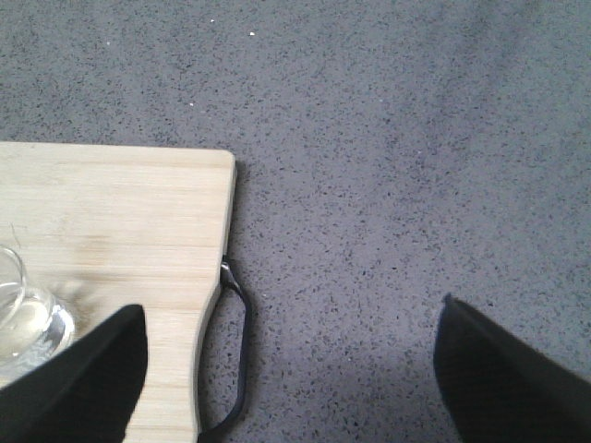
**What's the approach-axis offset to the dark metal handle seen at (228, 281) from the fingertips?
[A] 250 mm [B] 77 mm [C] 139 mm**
C

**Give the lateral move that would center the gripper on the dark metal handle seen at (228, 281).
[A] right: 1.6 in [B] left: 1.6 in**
B

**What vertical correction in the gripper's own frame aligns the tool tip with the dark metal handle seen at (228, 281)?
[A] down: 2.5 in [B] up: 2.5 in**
A

